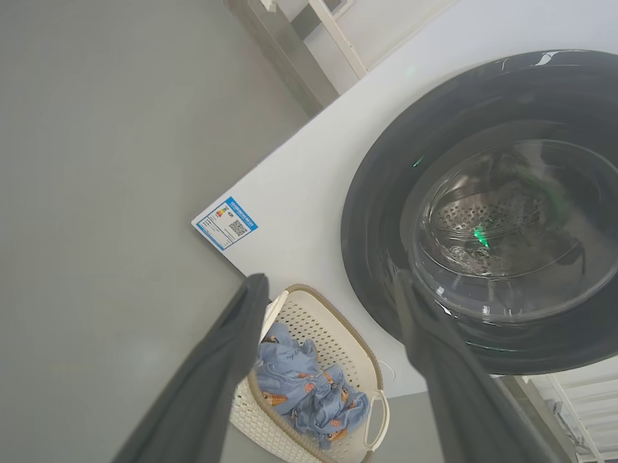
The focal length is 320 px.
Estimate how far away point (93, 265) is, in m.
0.419
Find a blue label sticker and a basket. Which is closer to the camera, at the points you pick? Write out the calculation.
Blue label sticker: pixel (226, 224), depth ≈ 52.4 cm
Basket: pixel (301, 309), depth ≈ 58.1 cm
Comparison: 52.4 < 58.1
Closer to the camera: blue label sticker
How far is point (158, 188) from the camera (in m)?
0.547
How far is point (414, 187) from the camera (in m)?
0.408
